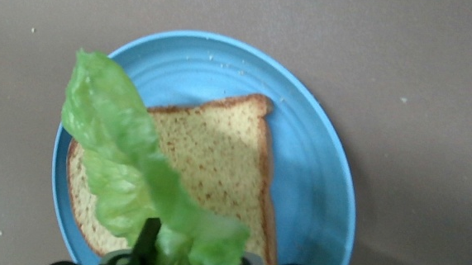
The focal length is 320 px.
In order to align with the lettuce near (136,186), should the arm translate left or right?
left

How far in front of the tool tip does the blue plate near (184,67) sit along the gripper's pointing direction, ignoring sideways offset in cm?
4.1

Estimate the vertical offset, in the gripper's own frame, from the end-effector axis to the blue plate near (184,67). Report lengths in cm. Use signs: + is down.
-8.9

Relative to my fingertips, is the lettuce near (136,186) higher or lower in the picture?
higher

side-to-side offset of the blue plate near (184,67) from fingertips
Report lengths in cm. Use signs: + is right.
-0.4

